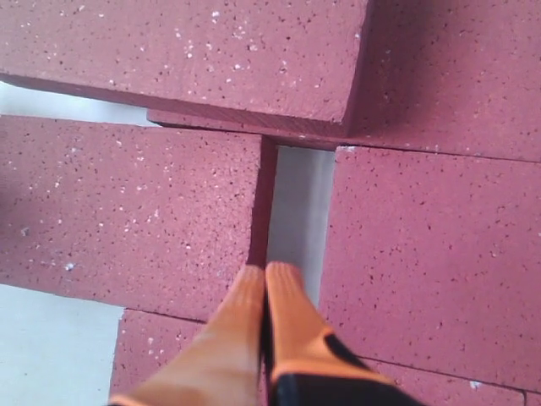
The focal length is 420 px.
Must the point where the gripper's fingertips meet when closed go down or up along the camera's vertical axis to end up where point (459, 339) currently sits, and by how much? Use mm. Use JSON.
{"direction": "down", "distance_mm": 52}

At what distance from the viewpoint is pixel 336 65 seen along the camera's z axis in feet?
0.660

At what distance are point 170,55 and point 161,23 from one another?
0.063ft

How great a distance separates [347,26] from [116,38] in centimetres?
12.5

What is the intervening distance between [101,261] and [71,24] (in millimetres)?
148

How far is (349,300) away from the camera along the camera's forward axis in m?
0.242

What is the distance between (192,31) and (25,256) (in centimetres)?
19.7

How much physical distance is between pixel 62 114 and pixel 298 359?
0.338 m

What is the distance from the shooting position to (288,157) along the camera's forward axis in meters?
0.302

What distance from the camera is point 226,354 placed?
7.3 cm

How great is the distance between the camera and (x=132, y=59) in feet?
0.749

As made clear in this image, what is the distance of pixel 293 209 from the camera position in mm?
299

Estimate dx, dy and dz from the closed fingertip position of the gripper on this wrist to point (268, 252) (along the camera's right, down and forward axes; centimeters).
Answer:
(0.0, 1.7, 18.1)

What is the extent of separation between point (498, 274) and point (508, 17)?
14.1 centimetres

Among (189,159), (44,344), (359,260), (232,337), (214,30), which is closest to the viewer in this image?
(232,337)

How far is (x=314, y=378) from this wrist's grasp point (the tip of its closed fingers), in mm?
54

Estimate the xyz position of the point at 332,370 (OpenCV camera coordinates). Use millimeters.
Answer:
(10, 30, 69)

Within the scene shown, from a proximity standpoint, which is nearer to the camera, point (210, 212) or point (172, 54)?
point (172, 54)

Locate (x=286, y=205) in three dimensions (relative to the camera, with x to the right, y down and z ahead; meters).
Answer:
(0.013, 0.014, 0.300)

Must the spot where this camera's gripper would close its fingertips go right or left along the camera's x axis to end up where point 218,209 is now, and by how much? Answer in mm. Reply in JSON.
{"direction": "left", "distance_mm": 32}

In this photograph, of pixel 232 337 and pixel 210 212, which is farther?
pixel 210 212

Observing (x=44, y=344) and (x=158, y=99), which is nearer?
(x=158, y=99)

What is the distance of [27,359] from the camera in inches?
13.46

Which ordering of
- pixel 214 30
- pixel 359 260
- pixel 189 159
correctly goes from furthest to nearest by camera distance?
1. pixel 189 159
2. pixel 359 260
3. pixel 214 30

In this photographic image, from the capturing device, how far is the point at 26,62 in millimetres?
245

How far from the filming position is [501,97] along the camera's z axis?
0.755 feet

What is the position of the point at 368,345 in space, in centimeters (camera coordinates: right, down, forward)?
(5.6, 9.1, 23.8)
